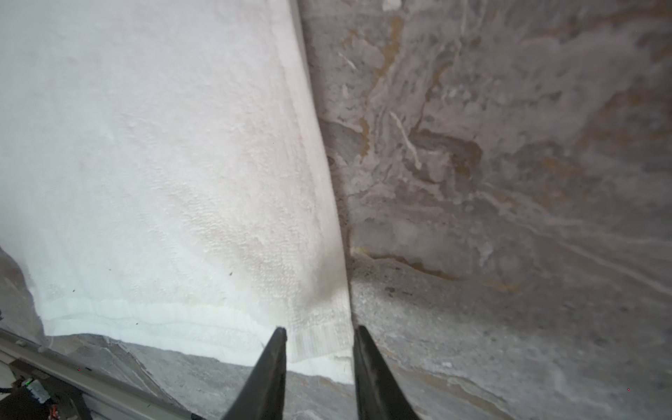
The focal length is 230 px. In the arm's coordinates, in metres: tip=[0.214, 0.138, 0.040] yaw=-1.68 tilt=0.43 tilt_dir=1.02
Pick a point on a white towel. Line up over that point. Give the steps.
White towel: pixel (171, 233)
Spot straight below the gripper: (339, 298)
Offset right in the picture ~ -0.088 m
Offset up in the picture ~ 0.026 m
Picture right, in the arm's axes = (cos(yaw), sin(yaw)) = (cos(-1.68), sin(-1.68)) = (-0.109, -0.994)
Picture up, in the arm's axes = (-sin(yaw), cos(yaw)) = (0.994, -0.109)
Move = offset right * picture right + offset up * picture up = -0.088 * (-0.109, -0.994) + 0.026 * (0.994, -0.109) = (0.035, 0.085) m
Target = tip + move = (0.214, 0.138) + (0.035, 0.085) = (0.249, 0.223) m
Distance to move = sqrt(0.035**2 + 0.085**2) = 0.092 m
Lined up already (within 0.02 m)? 0.092 >= 0.02, so no
